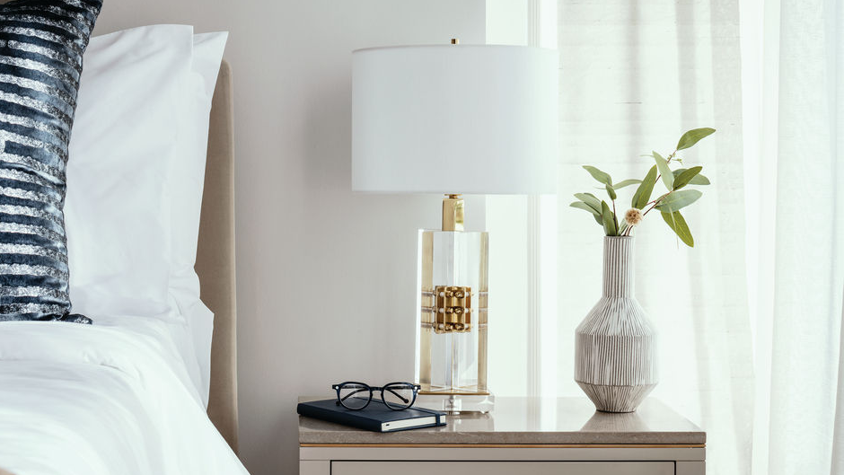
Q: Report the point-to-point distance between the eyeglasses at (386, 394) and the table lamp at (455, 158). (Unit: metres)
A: 0.43 m.
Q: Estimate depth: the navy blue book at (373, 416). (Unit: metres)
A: 2.19 m.
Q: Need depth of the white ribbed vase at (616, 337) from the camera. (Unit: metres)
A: 2.24 m.
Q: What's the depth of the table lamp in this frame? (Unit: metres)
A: 2.19 m.
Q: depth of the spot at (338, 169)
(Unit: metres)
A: 2.50 m.
